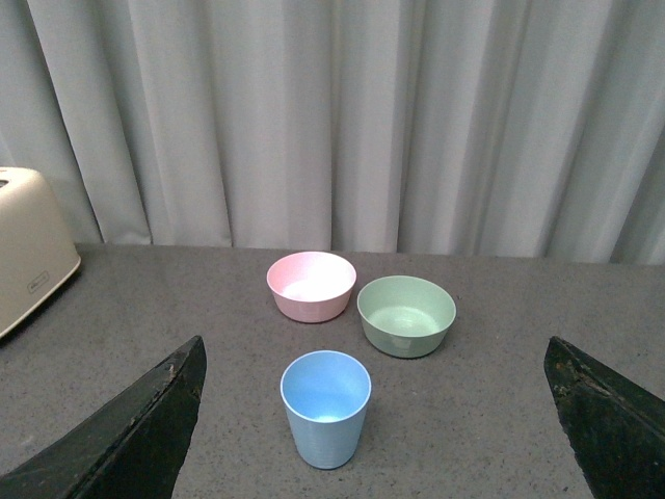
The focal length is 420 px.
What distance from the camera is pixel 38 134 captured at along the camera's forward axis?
24.12 inches

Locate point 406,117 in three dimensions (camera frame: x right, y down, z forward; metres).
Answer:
(0.108, -0.200, 0.606)

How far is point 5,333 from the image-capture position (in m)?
0.498

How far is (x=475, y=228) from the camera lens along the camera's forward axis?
2.358 feet

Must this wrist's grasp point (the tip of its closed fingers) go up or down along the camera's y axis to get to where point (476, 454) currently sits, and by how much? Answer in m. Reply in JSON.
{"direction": "down", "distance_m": 0.163}

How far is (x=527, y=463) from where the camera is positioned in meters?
0.374

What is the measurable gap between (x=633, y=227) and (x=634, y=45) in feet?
0.932

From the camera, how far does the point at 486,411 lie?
0.423 m

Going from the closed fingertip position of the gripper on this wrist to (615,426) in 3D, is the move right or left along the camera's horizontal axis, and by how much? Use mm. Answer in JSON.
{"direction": "right", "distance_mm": 46}

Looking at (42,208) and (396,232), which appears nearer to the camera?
(42,208)

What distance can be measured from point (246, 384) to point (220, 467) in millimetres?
97

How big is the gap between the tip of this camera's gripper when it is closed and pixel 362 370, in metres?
0.277

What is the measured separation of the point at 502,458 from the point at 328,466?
16.0 centimetres

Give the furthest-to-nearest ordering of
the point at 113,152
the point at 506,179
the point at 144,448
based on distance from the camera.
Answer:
the point at 506,179
the point at 113,152
the point at 144,448

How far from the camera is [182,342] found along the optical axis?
1.671 ft

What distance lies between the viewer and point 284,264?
1.933 ft

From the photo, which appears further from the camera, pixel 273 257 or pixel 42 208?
pixel 273 257

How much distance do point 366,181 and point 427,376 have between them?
320mm

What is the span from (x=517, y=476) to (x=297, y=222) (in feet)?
1.510

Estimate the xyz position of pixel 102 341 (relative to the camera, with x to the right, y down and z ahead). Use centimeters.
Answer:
(-28.6, 10.8, 51.0)

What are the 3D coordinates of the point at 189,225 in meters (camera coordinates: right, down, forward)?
(-0.240, -0.049, 0.691)

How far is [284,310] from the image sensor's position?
1.776ft

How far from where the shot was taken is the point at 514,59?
58.1 centimetres

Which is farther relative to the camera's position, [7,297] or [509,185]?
[509,185]

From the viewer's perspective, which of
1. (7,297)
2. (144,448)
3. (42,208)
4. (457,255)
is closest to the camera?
(144,448)

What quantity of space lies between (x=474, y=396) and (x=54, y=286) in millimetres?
572

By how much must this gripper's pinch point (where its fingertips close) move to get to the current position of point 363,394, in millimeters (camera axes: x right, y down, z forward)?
(19, 101, 263)
